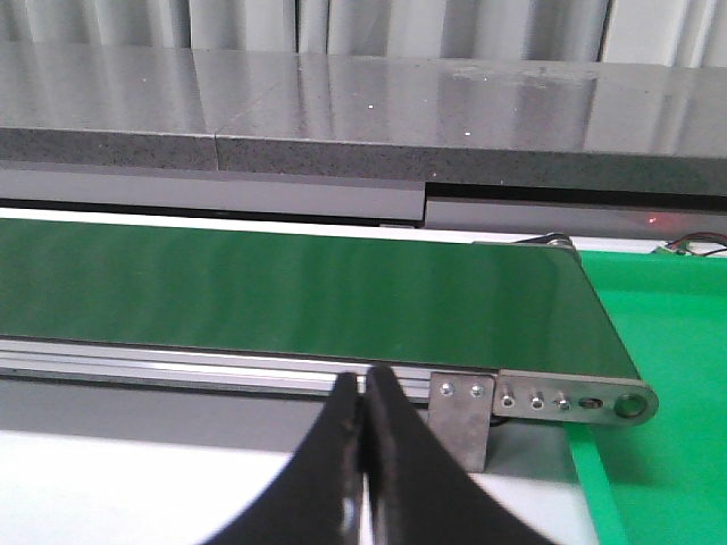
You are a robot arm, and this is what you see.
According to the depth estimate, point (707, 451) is thirty-four centimetres from the camera.
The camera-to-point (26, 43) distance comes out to one hundred twelve centimetres.
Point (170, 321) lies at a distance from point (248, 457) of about nine centimetres.
